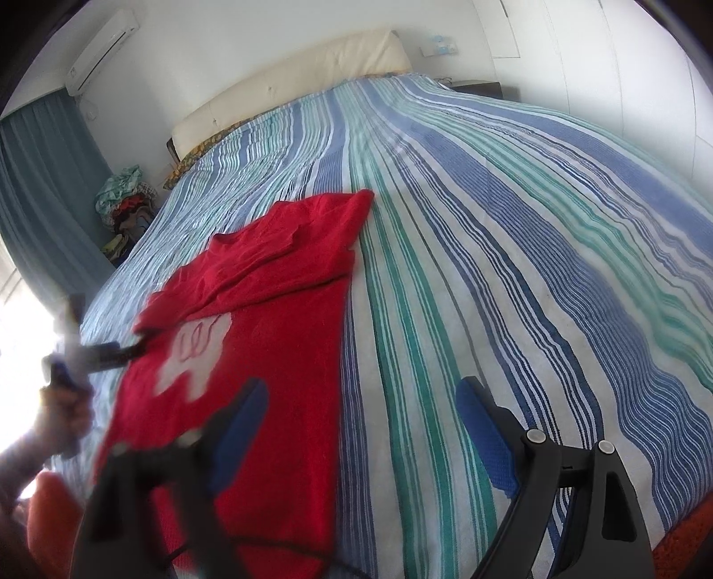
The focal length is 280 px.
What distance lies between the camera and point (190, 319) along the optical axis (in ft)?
1.023

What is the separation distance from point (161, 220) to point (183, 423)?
1.428 meters

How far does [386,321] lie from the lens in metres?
0.198

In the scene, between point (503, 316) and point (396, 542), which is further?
point (503, 316)

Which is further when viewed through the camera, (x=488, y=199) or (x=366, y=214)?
(x=366, y=214)

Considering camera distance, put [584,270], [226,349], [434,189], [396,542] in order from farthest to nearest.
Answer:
[434,189] > [226,349] > [584,270] > [396,542]

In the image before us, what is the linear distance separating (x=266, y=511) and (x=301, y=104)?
1688 mm

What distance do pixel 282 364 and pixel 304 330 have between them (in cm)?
3.3

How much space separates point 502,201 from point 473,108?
477mm

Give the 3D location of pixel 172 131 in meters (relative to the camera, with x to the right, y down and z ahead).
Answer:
(-1.355, -1.277, 1.342)

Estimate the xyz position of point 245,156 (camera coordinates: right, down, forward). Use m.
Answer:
(-0.587, -0.783, 1.183)

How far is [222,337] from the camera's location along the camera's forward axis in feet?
0.827

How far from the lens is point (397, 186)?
33.9 centimetres

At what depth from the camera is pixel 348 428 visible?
0.499 feet

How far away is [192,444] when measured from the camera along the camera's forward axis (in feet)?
0.216

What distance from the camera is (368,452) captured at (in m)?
0.138

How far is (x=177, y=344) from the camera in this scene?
0.286 metres

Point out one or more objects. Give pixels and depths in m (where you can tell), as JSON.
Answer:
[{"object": "headboard", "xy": [290, 84], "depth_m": 1.181}, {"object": "blue curtain", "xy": [40, 187]}, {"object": "red shirt", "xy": [268, 356], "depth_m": 0.210}]
